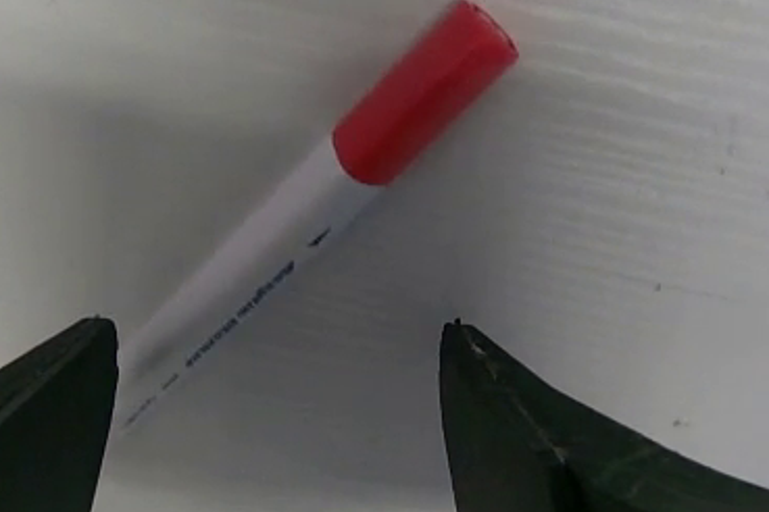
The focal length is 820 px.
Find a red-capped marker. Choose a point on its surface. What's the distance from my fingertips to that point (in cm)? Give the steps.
Where the fingertips would meet: at (273, 341), depth ≈ 14.9 cm
Red-capped marker: at (465, 53), depth ≈ 12.0 cm
Ahead = object depth − fingertip depth = 12.0 − 14.9 = -2.9 cm
Right of the fingertips ≈ 2.9 cm
Down from the fingertips ≈ -4.6 cm
Total distance = √(ahead² + right² + down²) = √((-2.9)² + 2.9² + (-4.6)²) = 6.2 cm
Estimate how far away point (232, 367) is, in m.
0.17
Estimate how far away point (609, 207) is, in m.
0.14
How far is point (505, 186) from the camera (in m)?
0.14
